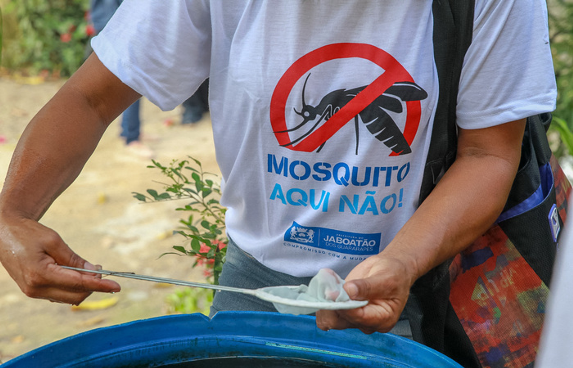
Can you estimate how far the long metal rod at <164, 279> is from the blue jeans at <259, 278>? 0.4 meters
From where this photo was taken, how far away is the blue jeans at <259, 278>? 1.7 meters
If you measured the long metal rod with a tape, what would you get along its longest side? 0.3 meters
